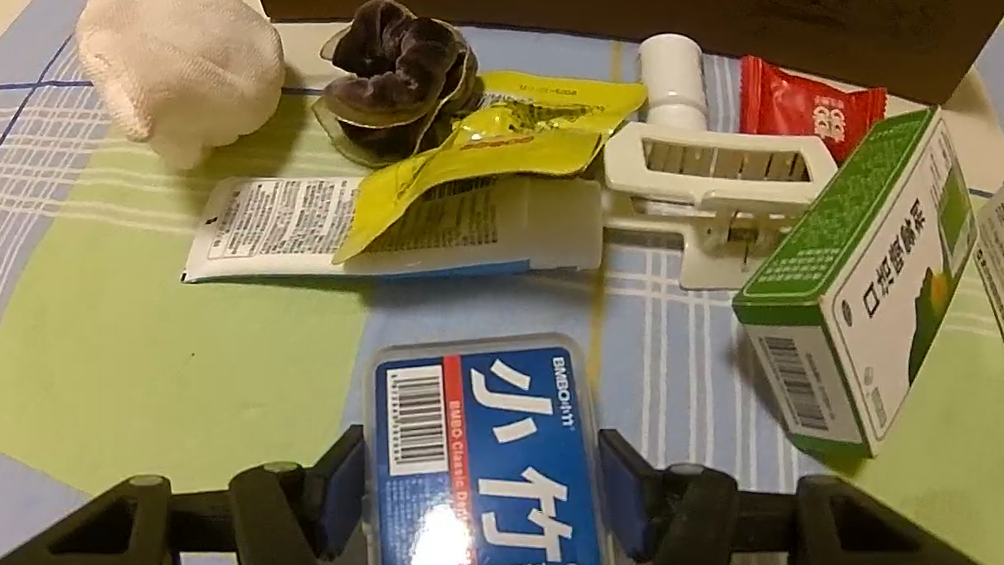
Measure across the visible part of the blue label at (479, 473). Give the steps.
Physical span: about 5.0 cm
Endpoints: (368, 476), (596, 471)
Span in pixels = sqrt((596 - 368)^2 + (476 - 471)^2) = 228 px
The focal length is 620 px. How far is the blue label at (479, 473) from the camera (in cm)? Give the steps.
Distance from the camera = focal length * physical span / span in pixels = 620 * 5.0 / 228 = 13.6 cm
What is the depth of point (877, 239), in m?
0.140
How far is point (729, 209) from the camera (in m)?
0.174
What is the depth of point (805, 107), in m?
0.208
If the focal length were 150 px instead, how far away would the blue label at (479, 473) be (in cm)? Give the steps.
Distance from the camera = focal length * physical span / span in pixels = 150 * 5.0 / 228 = 3.3 cm
